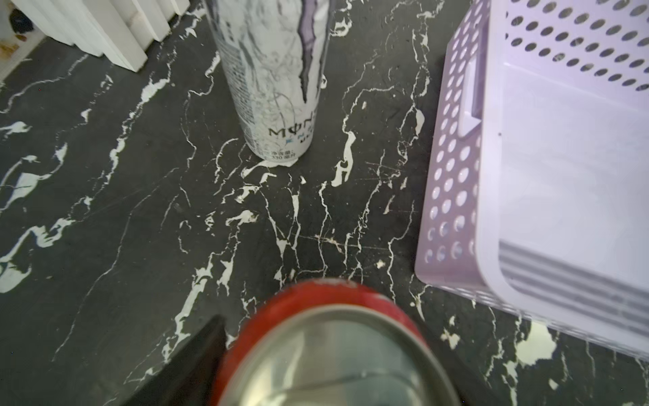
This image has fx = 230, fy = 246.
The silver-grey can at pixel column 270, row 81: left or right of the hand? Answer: Left
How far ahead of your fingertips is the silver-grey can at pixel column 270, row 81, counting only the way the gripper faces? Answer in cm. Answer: About 5.3 centimetres
